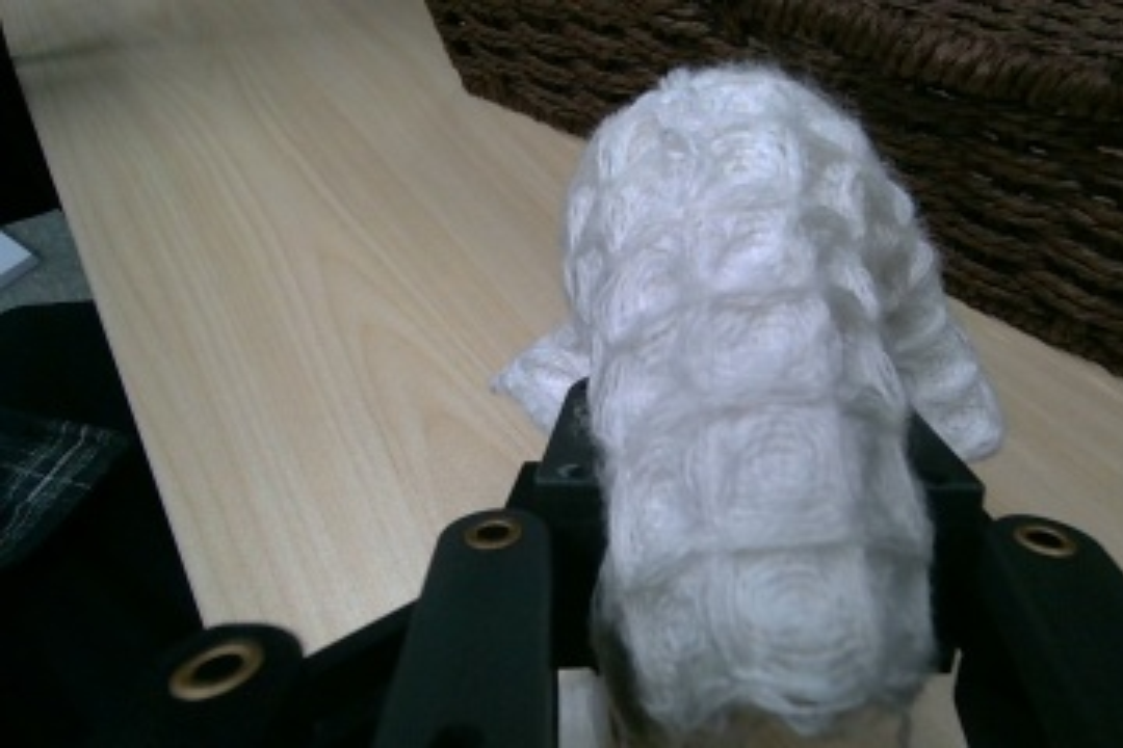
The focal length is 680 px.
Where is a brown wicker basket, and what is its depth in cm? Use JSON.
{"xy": [1096, 129], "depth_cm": 13.2}
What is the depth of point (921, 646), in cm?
6.4
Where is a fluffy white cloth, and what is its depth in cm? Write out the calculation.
Position in the image: (759, 335)
Endpoints: (627, 110), (876, 702)
Apparent size = sqrt((876 - 627)^2 + (702 - 110)^2) = 642 px
Physical size ≈ 6.8 cm
Depth = focal length * physical size / apparent size = 680 * 6.8 / 642 = 7.2 cm
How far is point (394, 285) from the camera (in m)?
0.22
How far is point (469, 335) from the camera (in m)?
0.20
